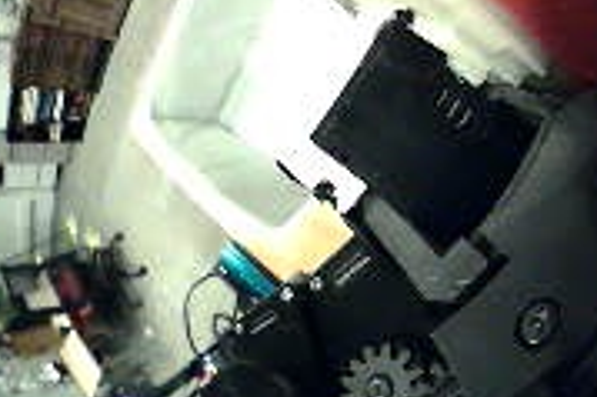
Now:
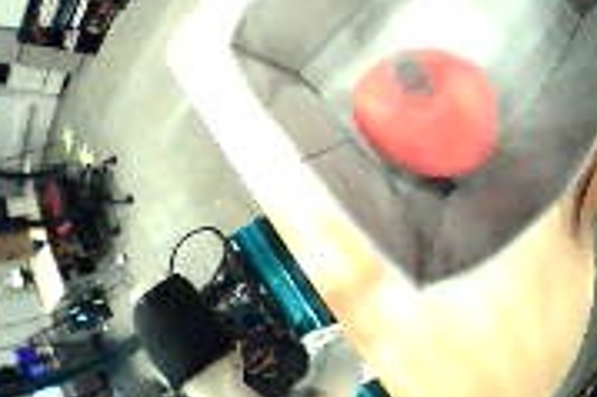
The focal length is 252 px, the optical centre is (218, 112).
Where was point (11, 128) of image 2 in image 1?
[15, 226]
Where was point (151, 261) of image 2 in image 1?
[176, 324]
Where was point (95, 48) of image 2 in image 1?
[79, 135]
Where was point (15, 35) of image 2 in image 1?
[2, 135]
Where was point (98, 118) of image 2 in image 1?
[96, 200]
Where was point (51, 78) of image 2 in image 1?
[44, 172]
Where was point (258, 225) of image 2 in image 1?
[234, 245]
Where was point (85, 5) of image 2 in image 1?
[61, 97]
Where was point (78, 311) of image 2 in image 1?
[121, 393]
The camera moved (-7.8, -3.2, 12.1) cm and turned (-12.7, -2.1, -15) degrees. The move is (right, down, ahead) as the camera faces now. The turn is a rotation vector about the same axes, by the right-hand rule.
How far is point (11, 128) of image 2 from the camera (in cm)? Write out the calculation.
Same point in image 1: (15, 226)
Lens distortion: too large to triangulate
Depth by eye ≈ 278.3 cm
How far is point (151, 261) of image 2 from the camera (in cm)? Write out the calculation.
Same point in image 1: (176, 324)
Lens distortion: too large to triangulate
Depth by eye ≈ 175.1 cm
